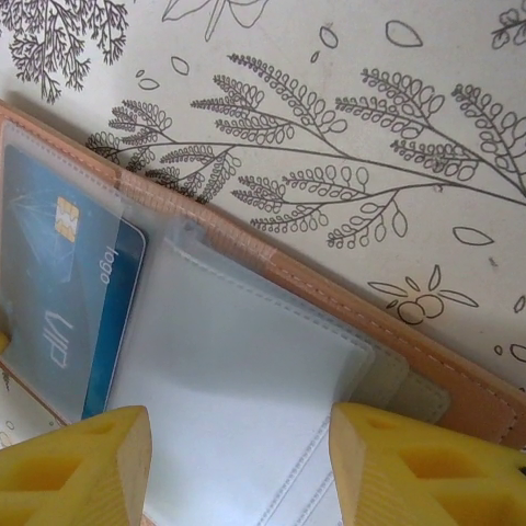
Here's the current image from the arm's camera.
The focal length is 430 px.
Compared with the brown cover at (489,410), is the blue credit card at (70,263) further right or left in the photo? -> Left.
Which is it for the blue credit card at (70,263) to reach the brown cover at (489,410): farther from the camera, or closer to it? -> Closer.
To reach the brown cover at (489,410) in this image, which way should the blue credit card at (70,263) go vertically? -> Down.
